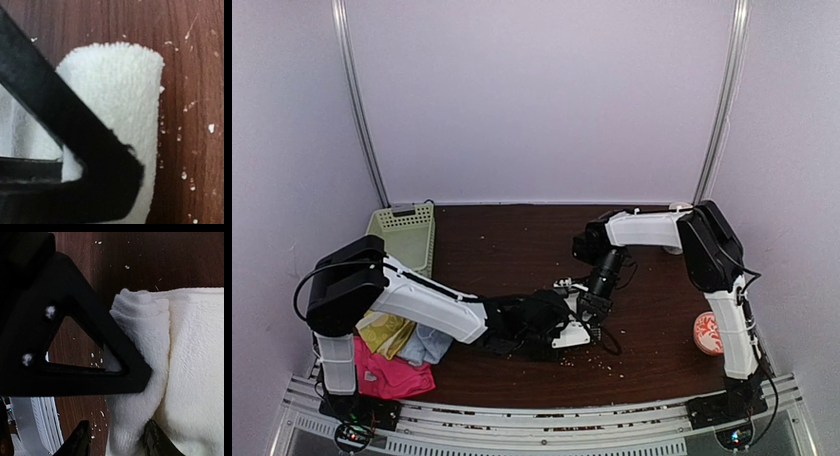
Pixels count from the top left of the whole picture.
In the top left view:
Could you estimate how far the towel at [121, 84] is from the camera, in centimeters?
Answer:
9.7 centimeters
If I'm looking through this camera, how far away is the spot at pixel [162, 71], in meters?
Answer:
0.108 meters
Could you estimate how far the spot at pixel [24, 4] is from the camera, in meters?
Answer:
0.177 meters
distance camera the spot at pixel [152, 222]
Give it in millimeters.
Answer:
101 millimeters
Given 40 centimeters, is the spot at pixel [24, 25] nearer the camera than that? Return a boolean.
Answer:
true
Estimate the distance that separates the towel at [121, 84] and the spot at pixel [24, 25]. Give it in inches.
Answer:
4.6 inches
